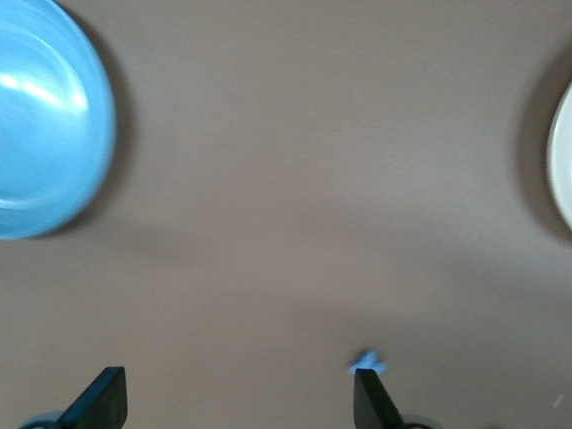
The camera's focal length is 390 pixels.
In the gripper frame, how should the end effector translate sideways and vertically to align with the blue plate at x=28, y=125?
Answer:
You'd move 183 mm to the left and 146 mm up.
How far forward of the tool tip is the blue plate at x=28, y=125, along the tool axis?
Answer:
Approx. 163 mm.
